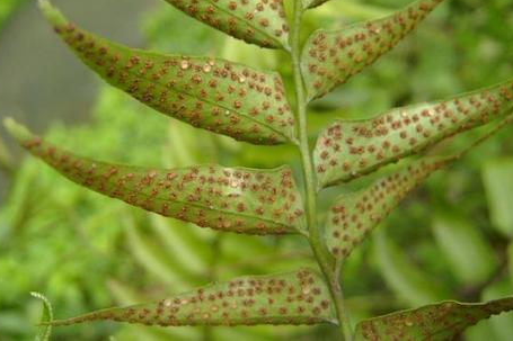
Tell me the distance from the viewpoint to pixel <235, 9>. 394 millimeters
840 millimeters: is the curved leaflet at <186, 189> farther than that from the camera? True or false? false
Where along the depth axis is pixel <262, 120>, counting from the camera? 396 millimeters
For this image, determine the depth of pixel <273, 202>. 398 millimeters
What's the distance to pixel <229, 107> from the camera position? 390 millimeters
